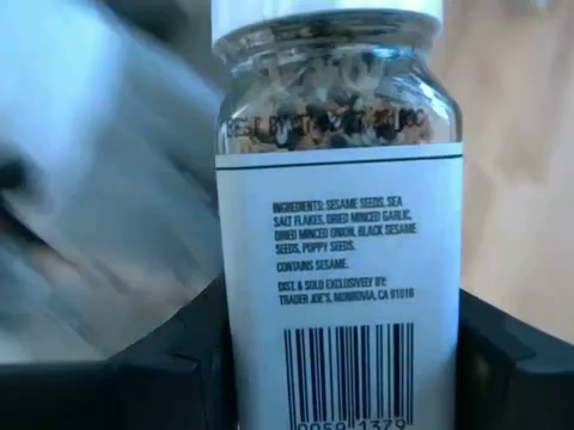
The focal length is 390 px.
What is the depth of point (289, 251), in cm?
6.9
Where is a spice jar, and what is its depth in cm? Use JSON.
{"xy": [341, 214], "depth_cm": 6.8}
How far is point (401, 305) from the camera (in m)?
0.070
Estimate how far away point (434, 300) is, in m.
0.070
